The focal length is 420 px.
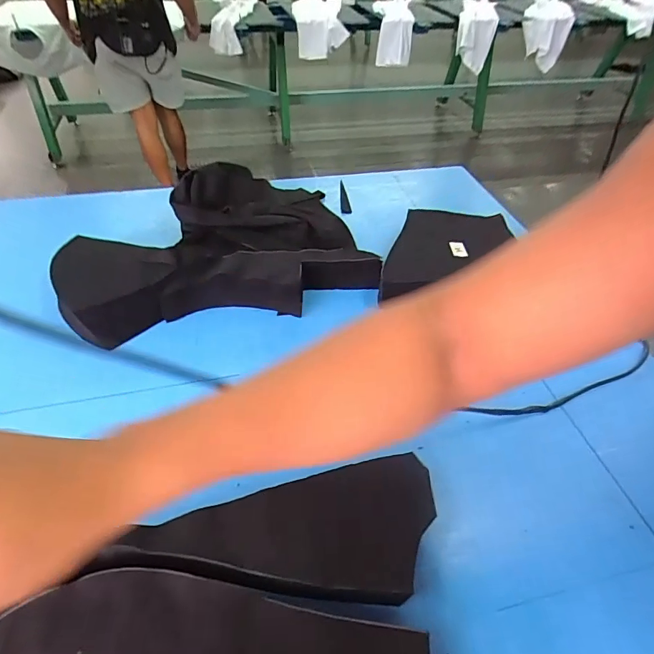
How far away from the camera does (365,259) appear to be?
71.4cm

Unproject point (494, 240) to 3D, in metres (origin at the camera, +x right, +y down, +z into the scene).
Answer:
(0.315, -0.163, 0.797)

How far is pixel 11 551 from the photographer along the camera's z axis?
191 mm

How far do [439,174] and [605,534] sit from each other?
32.56 inches

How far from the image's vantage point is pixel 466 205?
1.033 m

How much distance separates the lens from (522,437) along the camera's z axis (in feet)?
1.794

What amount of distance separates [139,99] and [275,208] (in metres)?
1.629

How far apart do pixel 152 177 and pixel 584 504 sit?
8.712 feet

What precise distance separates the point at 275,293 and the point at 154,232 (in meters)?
0.379

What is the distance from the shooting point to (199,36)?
94.18 inches

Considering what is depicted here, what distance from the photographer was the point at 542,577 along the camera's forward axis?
450 mm

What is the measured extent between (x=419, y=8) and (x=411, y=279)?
2218 millimetres

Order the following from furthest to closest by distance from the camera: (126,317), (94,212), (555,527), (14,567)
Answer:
1. (94,212)
2. (126,317)
3. (555,527)
4. (14,567)

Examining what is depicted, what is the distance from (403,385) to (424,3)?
2702mm

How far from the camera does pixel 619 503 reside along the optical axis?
50.6 centimetres

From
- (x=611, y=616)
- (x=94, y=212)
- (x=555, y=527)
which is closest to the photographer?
(x=611, y=616)

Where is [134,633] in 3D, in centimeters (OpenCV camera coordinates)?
(-15.7, 24.9, 34.8)

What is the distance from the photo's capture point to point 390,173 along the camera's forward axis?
3.361ft

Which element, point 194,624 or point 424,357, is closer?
point 424,357

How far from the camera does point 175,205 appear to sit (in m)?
0.784

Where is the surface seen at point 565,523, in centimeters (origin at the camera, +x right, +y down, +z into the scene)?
(27.4, 22.5, 49.1)

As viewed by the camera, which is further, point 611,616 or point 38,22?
point 38,22
